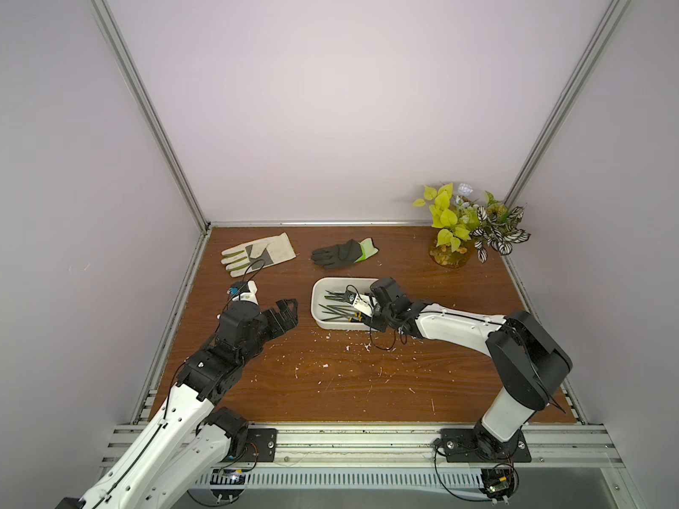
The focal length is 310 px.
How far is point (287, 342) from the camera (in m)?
0.931
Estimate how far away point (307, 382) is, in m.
0.858
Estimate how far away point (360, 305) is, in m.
0.822
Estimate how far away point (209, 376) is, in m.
0.508
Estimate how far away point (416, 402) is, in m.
0.820
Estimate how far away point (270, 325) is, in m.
0.662
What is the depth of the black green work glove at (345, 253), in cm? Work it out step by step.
True size ~ 24.1 cm
Opposite edges: (314, 261), (376, 245)
Apparent size = sqrt((376 - 314)**2 + (261 - 245)**2) = 64 px
Depth = focal length * true size / apparent size = 310 * 24.1 / 64 = 116.7 cm
